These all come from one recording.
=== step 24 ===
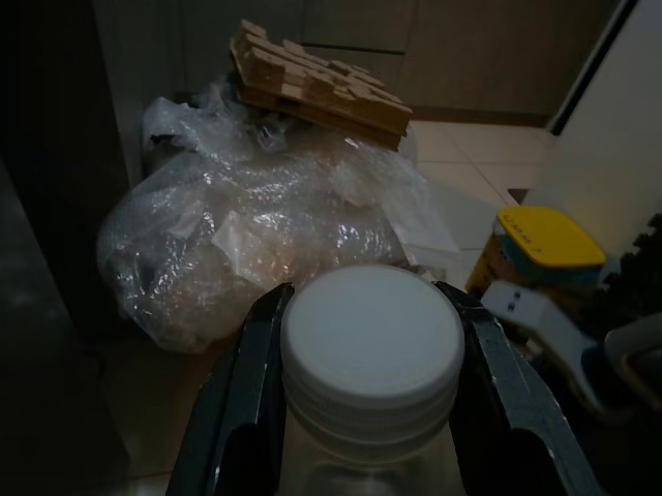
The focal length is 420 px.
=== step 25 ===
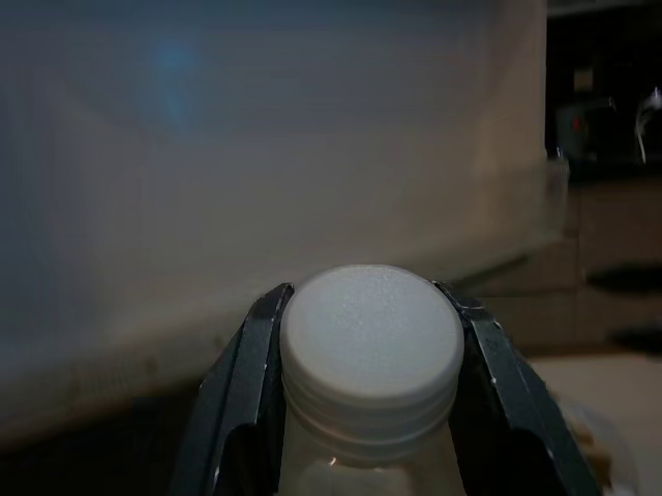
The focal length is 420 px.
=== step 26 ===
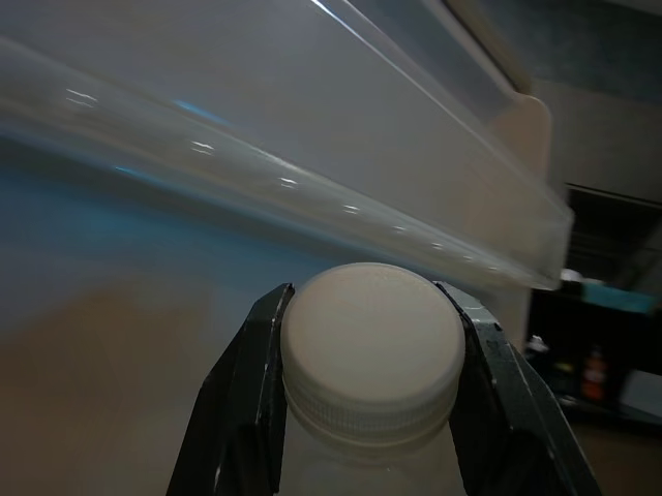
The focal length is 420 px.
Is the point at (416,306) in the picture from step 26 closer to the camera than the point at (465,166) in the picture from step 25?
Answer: yes
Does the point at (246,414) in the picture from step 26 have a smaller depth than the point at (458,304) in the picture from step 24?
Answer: yes
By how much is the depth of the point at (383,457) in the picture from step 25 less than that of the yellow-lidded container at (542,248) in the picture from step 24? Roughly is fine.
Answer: 35in
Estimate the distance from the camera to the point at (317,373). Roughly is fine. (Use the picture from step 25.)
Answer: 3in
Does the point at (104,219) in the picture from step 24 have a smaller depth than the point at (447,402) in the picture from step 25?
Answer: no
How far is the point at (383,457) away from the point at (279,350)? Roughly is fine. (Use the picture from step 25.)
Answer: 1in
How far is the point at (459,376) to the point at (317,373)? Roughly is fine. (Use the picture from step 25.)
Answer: 1in
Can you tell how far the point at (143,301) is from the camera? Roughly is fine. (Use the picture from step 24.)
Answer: 21in
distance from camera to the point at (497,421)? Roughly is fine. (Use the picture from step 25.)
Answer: 3in
